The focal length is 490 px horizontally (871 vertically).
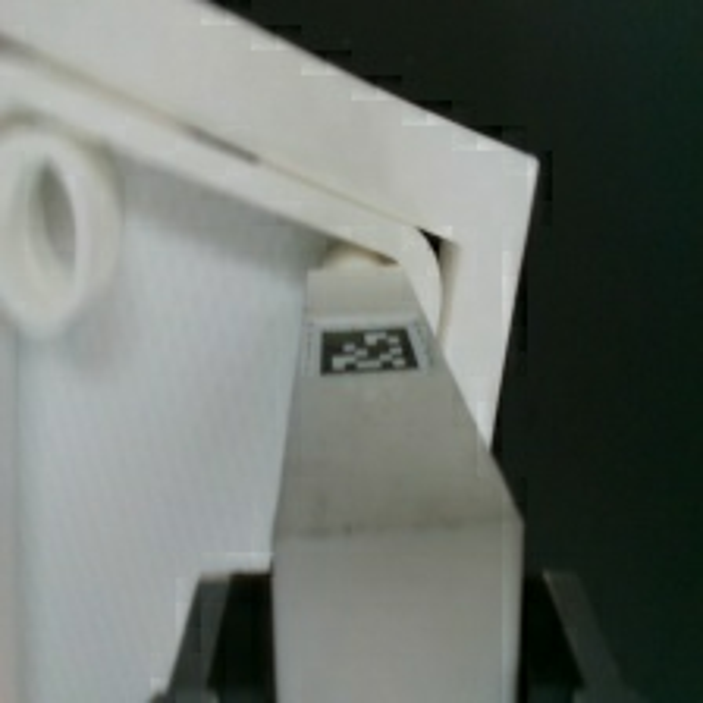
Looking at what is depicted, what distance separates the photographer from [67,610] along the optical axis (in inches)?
7.93

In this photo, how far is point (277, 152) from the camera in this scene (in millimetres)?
160

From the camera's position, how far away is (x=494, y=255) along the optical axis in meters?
0.167

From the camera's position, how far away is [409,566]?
6.4 cm

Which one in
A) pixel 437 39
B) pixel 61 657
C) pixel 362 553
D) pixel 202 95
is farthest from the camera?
pixel 61 657

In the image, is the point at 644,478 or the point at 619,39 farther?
the point at 644,478

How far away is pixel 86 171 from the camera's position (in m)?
0.161

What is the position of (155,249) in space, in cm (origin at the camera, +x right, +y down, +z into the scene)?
(-7.4, -2.0, 18.3)

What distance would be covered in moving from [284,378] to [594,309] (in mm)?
124

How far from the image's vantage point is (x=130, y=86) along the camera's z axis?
15.7 centimetres

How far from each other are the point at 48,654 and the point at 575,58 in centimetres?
24.6

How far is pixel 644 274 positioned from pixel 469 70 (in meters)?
0.085

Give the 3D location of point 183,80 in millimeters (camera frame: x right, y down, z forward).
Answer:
(-54, -47, 156)

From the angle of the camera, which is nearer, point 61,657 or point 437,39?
point 437,39

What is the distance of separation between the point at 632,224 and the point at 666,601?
98mm

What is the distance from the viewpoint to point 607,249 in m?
0.195

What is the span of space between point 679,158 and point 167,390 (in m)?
0.203

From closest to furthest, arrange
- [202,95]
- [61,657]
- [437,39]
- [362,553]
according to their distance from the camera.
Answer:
[362,553], [202,95], [437,39], [61,657]

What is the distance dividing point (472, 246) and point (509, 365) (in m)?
0.047

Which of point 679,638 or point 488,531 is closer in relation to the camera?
point 488,531

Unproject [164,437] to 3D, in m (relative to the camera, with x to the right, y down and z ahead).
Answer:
(-0.075, 0.020, 0.193)

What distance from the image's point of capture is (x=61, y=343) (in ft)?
0.609

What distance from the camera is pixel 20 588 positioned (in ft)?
0.652
